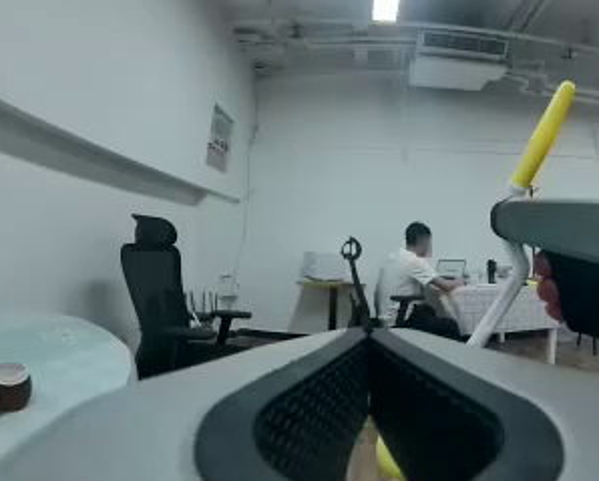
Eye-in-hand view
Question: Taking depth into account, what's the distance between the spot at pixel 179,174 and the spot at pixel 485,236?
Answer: It's about 311.0 centimeters.

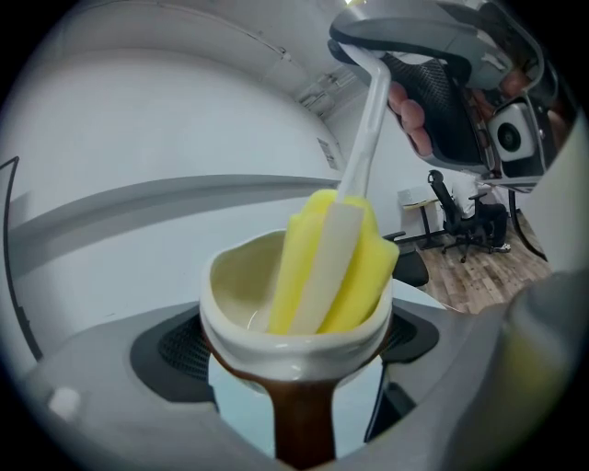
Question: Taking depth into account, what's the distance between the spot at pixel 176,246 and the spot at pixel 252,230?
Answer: It's about 51.6 centimeters.

